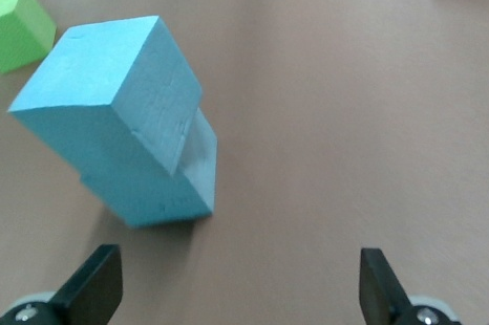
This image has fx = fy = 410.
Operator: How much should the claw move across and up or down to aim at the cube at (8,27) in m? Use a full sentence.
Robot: For a straight-on approach to the cube at (8,27), shift the end effector 0.261 m to the left and 0.114 m up.
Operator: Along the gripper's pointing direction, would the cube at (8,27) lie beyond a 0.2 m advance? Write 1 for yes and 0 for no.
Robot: 1
